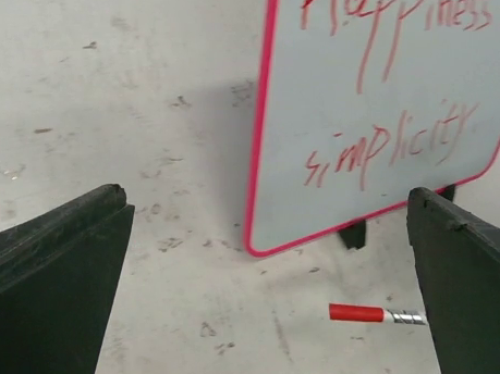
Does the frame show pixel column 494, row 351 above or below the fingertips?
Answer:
Pixel column 494, row 351 appears below the fingertips in the frame.
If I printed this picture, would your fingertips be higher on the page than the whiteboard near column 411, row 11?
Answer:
No.
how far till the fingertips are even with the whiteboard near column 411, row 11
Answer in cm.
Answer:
I'd say 23.1cm.
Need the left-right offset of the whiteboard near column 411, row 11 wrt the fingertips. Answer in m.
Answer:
Close to 0.103m to the right.
